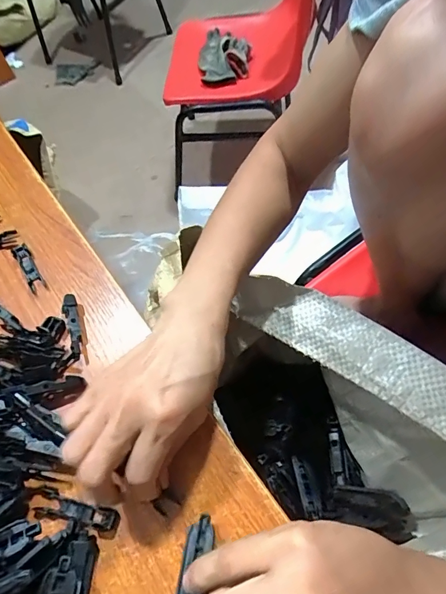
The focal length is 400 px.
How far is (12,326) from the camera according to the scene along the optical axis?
330 millimetres

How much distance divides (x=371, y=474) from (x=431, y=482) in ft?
0.172

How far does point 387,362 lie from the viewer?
32.8 centimetres

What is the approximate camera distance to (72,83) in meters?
1.635

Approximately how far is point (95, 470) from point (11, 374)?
133 mm

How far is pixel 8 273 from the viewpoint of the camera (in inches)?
14.51

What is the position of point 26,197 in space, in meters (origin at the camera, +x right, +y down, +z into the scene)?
(-0.201, -0.101, 0.410)

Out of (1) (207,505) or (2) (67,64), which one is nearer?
(1) (207,505)

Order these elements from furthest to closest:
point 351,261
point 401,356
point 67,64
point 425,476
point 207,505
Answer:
point 67,64
point 351,261
point 425,476
point 401,356
point 207,505

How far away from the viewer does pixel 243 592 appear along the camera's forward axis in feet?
0.605

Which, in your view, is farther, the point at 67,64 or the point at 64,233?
the point at 67,64

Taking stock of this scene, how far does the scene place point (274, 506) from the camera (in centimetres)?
25.9

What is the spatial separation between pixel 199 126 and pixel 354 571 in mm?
1407

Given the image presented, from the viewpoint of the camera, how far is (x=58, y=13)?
1.867 metres

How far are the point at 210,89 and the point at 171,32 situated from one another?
1.123 meters

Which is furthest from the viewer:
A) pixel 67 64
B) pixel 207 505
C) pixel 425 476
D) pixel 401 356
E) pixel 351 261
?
pixel 67 64

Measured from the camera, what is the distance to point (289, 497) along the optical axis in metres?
0.432

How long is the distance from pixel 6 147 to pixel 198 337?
35.8 cm

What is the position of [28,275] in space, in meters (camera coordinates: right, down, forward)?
(-0.174, -0.020, 0.359)

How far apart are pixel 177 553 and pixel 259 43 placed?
113.4 cm

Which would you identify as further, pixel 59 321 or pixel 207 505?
pixel 59 321

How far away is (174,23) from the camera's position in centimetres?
195.1

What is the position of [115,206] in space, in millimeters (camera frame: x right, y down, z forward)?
(-334, -281, 1245)
